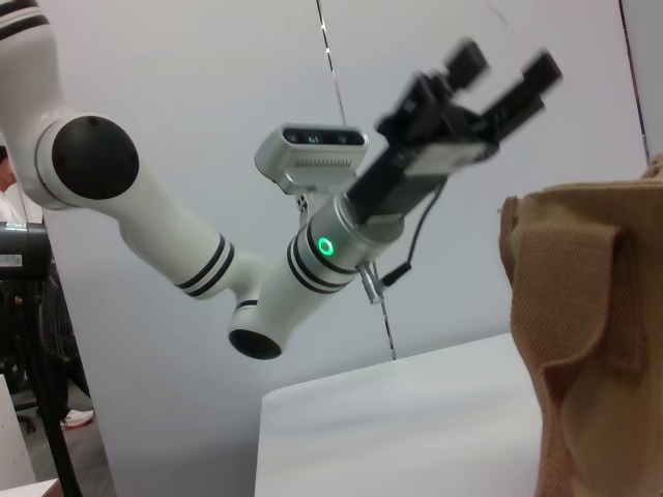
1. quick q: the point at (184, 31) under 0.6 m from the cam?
No
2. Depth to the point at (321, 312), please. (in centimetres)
~84.2 cm
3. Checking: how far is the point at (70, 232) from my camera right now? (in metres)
~0.788 m
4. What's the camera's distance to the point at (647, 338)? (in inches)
~11.3 in
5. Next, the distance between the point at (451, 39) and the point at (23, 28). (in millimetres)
~566 mm
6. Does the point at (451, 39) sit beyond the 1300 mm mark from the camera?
No
